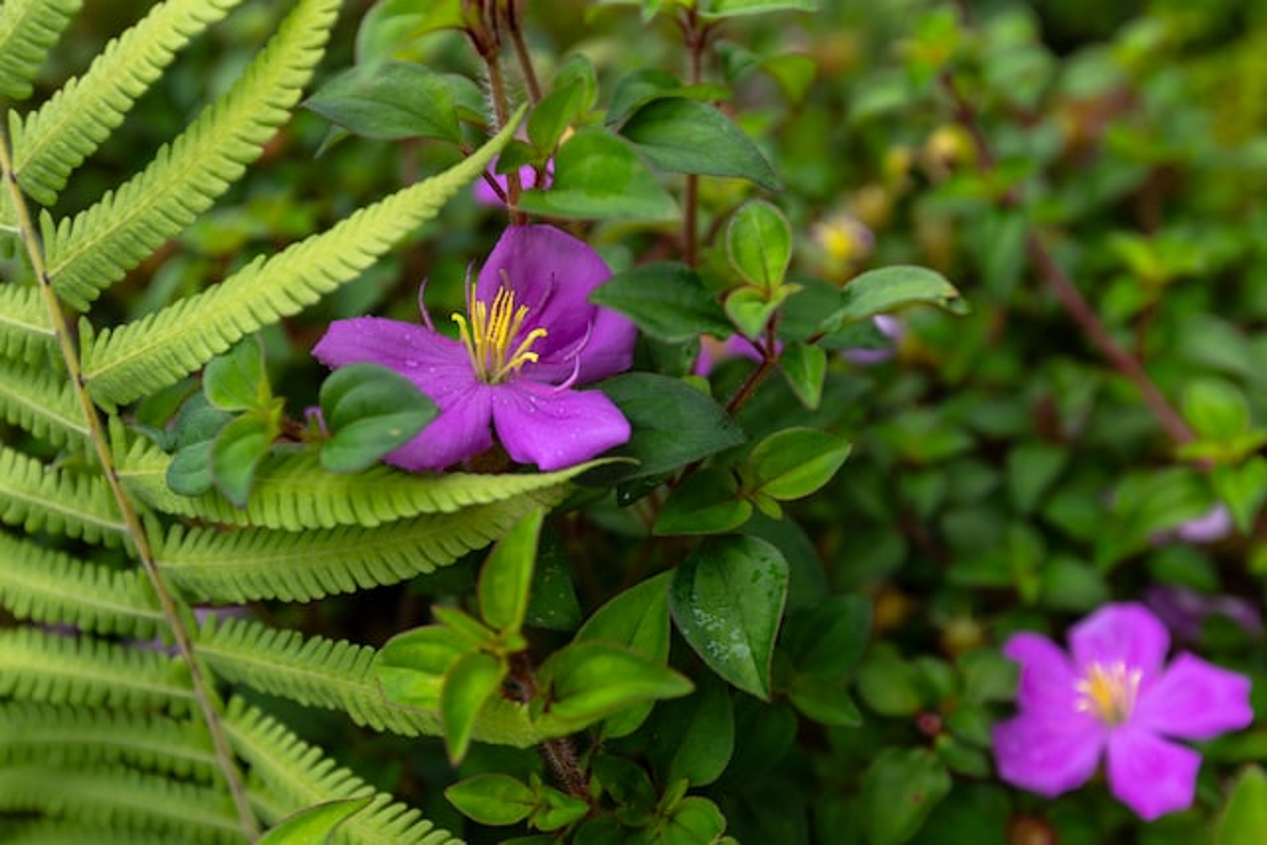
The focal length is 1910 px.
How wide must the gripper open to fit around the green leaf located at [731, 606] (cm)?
Probably around 1.9 centimeters.
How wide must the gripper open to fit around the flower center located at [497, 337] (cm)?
Probably around 1.5 centimeters.
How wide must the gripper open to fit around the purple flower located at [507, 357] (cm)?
Probably around 5.5 centimeters.
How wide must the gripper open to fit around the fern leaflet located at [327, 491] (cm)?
Probably around 1.2 centimeters.
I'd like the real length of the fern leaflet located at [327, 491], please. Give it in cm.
It's 7.4 centimeters long.
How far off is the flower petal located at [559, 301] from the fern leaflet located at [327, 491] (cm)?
I'd say 5.9 centimeters.
